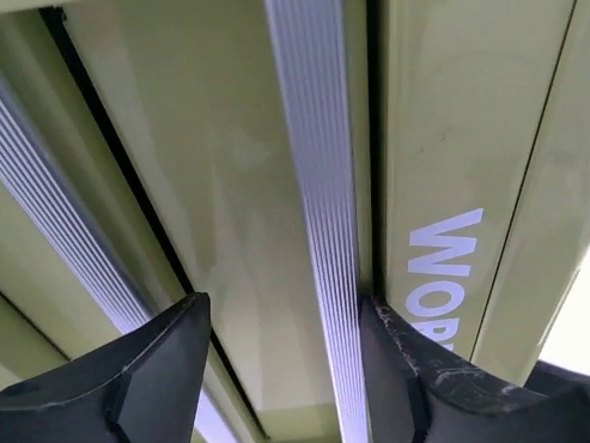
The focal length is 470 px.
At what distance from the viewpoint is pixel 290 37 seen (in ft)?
0.271

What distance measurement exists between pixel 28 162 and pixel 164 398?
0.059 m

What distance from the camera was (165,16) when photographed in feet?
0.291

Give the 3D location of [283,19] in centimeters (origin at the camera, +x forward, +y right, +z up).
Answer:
(8.1, -0.2, 3.4)

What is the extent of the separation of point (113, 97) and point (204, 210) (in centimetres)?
3.6

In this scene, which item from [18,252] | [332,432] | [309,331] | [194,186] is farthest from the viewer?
[332,432]

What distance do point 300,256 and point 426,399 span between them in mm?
71

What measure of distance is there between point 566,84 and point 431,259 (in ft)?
0.169

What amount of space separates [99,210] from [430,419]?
0.091m

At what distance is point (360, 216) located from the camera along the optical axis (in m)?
0.116

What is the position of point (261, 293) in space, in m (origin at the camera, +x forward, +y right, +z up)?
(0.152, -0.011, -0.024)

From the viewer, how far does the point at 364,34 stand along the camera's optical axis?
86mm

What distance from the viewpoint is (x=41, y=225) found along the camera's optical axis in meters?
0.116

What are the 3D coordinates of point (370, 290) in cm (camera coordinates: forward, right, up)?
(13.6, 2.2, -2.0)

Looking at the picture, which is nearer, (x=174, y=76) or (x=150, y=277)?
(x=174, y=76)

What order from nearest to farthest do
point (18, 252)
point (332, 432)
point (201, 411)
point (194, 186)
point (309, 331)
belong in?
point (194, 186) → point (18, 252) → point (309, 331) → point (201, 411) → point (332, 432)

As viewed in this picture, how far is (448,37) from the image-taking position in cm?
8.3

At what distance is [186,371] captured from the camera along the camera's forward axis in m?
0.116

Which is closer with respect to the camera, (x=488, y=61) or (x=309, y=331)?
(x=488, y=61)

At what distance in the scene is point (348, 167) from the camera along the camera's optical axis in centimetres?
10.2

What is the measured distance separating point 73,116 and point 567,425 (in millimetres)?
103

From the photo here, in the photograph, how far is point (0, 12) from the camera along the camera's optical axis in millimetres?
81

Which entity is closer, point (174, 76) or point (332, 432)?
point (174, 76)
